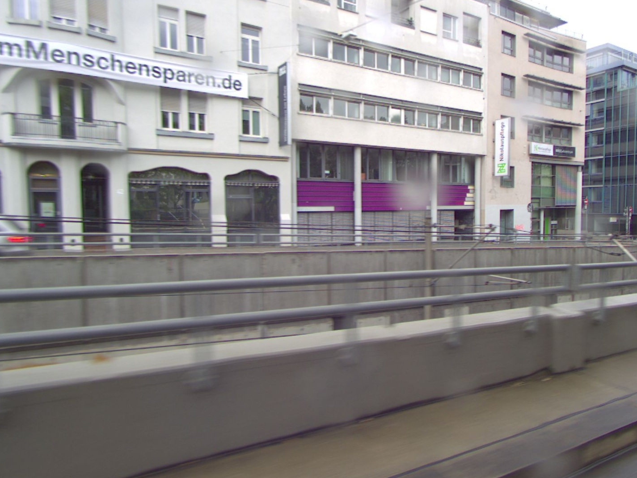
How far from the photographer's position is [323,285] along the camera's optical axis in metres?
12.3

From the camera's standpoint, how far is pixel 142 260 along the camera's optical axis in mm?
10041

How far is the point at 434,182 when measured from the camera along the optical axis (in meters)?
30.6

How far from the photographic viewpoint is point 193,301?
34.8 ft

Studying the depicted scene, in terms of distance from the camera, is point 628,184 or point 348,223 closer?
point 348,223

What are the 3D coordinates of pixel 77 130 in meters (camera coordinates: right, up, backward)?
(-10.10, 4.36, -18.84)

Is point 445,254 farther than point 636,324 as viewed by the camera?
Yes

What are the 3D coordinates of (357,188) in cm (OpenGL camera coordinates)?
(243, 294, -2669)

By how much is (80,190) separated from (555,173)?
36.1m

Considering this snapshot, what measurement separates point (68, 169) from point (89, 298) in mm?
11302

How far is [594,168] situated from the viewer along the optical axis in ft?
161

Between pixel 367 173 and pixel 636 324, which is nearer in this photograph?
pixel 636 324

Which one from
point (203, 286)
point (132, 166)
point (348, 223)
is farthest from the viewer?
point (348, 223)

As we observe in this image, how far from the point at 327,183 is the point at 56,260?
18.3 metres

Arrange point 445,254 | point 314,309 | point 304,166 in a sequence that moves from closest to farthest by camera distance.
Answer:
point 314,309, point 445,254, point 304,166

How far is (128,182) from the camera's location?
20.0m

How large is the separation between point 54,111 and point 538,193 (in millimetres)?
34802

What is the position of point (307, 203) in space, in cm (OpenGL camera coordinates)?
(-59, 196, -2557)

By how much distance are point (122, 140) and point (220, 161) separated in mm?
4462

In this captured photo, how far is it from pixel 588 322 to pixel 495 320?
12182mm

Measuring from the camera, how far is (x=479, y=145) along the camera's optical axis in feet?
103

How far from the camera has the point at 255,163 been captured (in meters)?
22.9

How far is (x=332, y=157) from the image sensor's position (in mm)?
32337
